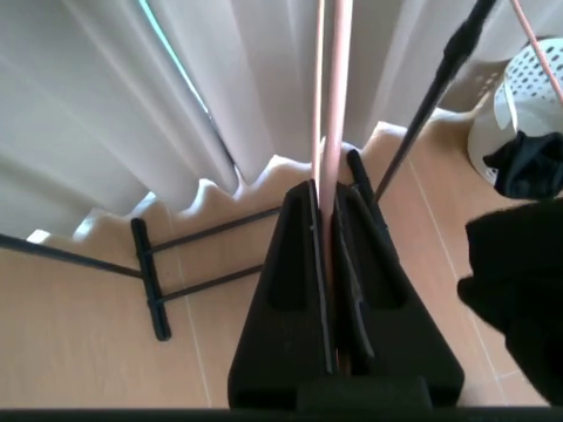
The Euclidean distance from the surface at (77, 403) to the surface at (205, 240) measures 630 millimeters.
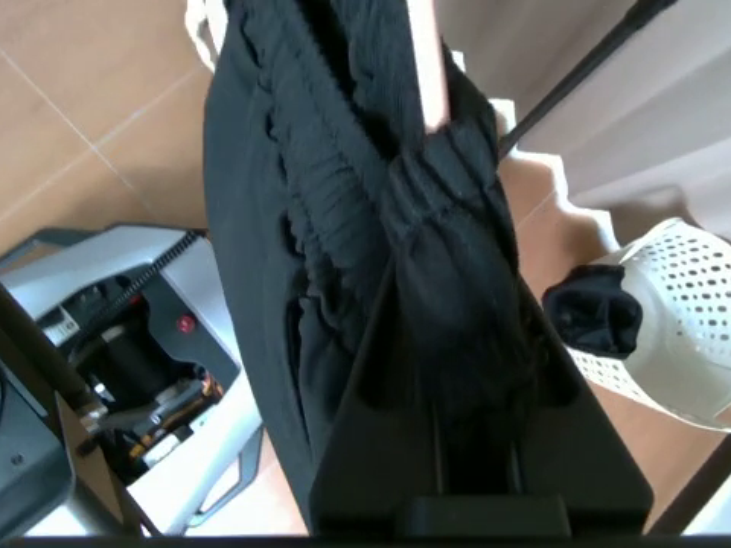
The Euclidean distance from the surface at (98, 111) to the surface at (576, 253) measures 1223 millimeters.
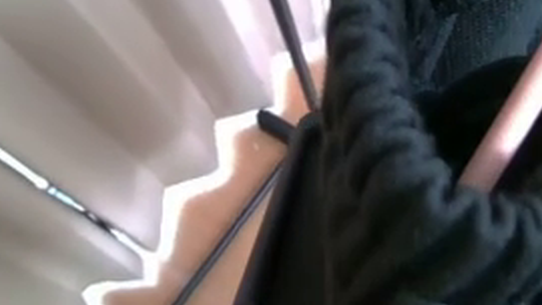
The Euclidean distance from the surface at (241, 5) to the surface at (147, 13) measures 203 millimeters.
